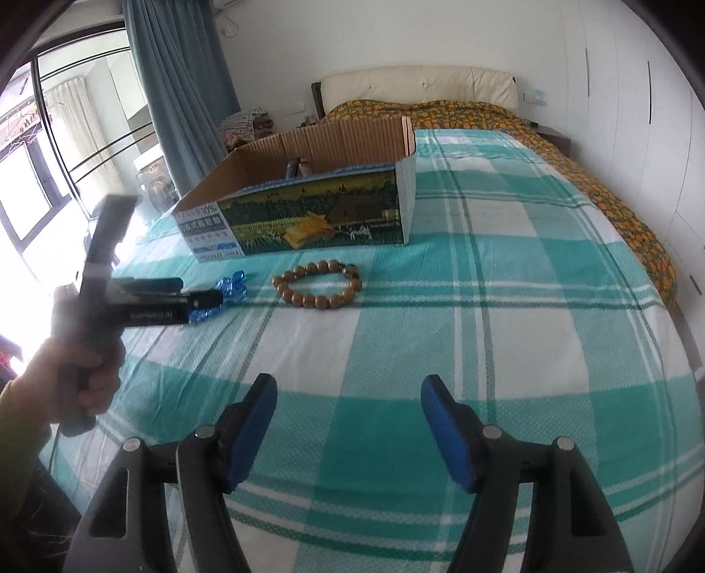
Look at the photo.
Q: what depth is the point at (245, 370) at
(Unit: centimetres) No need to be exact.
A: 20 centimetres
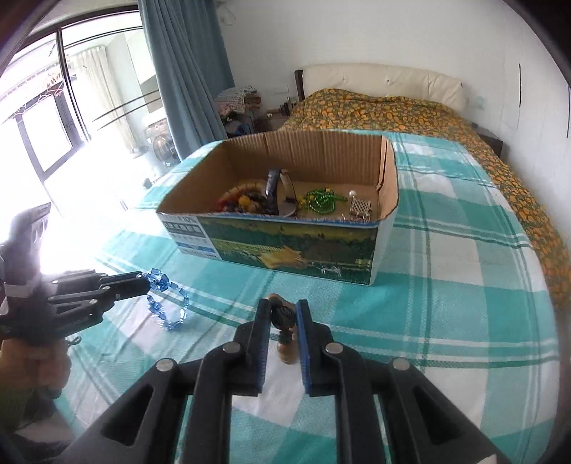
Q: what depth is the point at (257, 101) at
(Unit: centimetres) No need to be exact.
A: 207 centimetres
